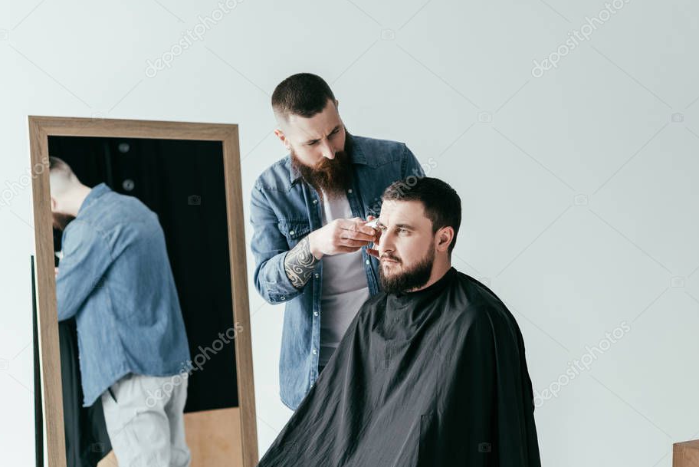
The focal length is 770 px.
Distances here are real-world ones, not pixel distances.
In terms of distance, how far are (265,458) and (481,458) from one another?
0.67m

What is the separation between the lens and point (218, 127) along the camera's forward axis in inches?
106

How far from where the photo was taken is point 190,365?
262 centimetres

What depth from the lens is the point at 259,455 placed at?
9.27 feet

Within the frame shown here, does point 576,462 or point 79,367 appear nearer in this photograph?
point 79,367

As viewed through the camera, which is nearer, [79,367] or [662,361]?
[79,367]

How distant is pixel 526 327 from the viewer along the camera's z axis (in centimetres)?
322

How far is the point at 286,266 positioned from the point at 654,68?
1.92m

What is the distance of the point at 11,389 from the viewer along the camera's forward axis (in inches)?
100

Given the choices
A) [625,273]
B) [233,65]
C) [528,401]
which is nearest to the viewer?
[528,401]

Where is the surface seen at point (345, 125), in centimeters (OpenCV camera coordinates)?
(-2, -41, 292)

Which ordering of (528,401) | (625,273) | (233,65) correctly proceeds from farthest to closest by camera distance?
(625,273), (233,65), (528,401)

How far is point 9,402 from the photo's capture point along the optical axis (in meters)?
2.54

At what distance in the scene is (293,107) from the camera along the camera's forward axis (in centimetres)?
259

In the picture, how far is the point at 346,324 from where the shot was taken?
8.80 feet

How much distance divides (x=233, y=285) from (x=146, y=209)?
0.40 meters

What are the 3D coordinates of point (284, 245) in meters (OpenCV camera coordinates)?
(-0.23, 0.04, 2.69)

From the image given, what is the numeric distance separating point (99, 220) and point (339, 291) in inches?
33.3

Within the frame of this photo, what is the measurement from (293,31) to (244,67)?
246 millimetres

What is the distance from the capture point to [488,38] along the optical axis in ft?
10.4

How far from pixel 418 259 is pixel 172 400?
0.97 meters

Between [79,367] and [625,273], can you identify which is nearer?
[79,367]

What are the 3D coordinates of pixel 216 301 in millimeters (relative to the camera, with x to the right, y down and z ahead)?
(-464, 238, 2674)
